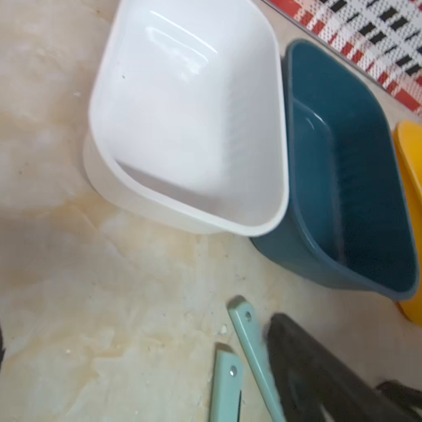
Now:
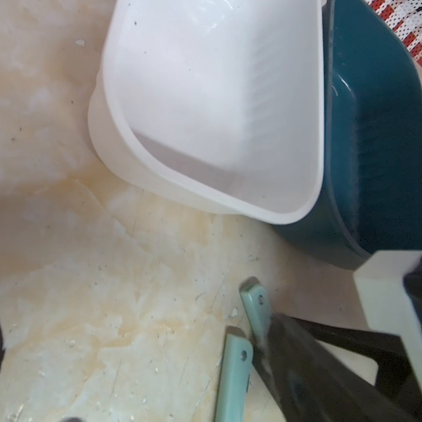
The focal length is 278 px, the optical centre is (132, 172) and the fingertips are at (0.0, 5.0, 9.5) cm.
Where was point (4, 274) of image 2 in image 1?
[9, 286]
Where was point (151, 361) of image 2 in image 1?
[142, 374]
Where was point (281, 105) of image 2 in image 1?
[252, 137]
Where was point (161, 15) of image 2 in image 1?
[146, 70]
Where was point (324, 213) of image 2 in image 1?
[294, 227]
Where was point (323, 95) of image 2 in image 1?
[285, 126]
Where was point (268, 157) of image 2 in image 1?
[243, 181]
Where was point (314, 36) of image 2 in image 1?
[274, 78]
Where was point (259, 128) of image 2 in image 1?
[235, 157]
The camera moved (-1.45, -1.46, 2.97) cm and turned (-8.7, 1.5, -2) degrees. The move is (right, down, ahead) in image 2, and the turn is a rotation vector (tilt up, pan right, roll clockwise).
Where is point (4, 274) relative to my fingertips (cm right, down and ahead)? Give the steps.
Match in image 1: (9, 286)
Lens distortion: small
Without the rotation = (9, 286) rotated by (8.7, -1.5, 2) degrees = (3, 236)
Shift in y = 236 - 274 = -38 px
Pixels from centre = 236 - 172 = 64 px
Depth = (focal length * move down - pixels from centre * move ahead) / shift = (278 * (-1.46) - 64 * 2.97) / (-38) = (-405.88 - 190.08) / (-38) = -595.96 / (-38) = 15.7 cm
Right of the camera ~ -7.2 cm
Down from the camera ~ 5.4 cm
Offset = (right, down, depth) - fingertips = (-7.2, 5.4, 15.7) - (0.0, 5.0, 9.5) = (-7.2, 0.4, 6.2) cm
Between the fingers? no
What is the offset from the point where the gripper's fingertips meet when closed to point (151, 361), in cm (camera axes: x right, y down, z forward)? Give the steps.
Match in image 1: (142, 374)
Lens distortion: small
Without the rotation = (142, 374) rotated by (8.7, -1.5, 2) degrees = (128, 316)
Shift in y = 316 - 361 = -45 px
Pixels from centre = 316 - 172 = 144 px
Depth = (focal length * move down - pixels from centre * move ahead) / shift = (278 * (-1.46) - 144 * 2.97) / (-45) = (-405.88 - 427.68) / (-45) = -833.56 / (-45) = 18.5 cm
Right of the camera ~ 1.2 cm
Down from the camera ~ 11.9 cm
Offset = (right, down, depth) - fingertips = (1.2, 11.9, 18.5) - (0.0, 5.0, 9.5) = (1.2, 6.9, 9.0) cm
Between the fingers? no
